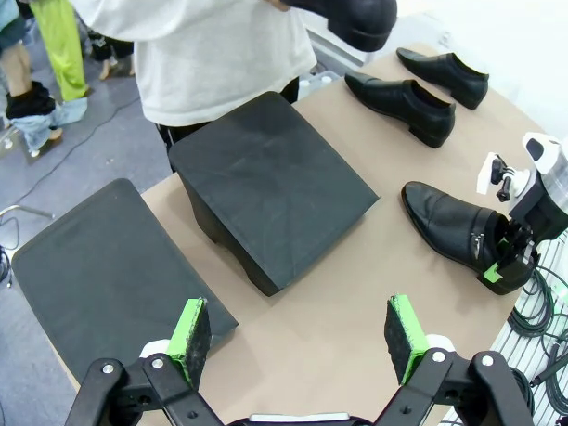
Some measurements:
Work out how far the spot at pixel column 72, row 29 is from the camera's viewpoint.
=> approximately 158.2 cm
Work out how far the spot at pixel column 323, row 325 is from the camera's viewpoint.
=> approximately 45.6 cm
Work out how far the spot at pixel column 183, row 154 is from the camera's viewpoint.
=> approximately 45.0 cm
Work out how far the spot at pixel column 237, row 95 is from the camera's viewpoint.
=> approximately 61.3 cm
Work out how far the spot at pixel column 247, row 382 is from the camera's viewpoint.
=> approximately 40.8 cm
Work out how far the spot at pixel column 524, row 66 is from the camera's viewpoint.
=> approximately 111.4 cm
Give the depth of the spot at pixel column 550, row 145 relative to the camera.
=> approximately 30.0 cm
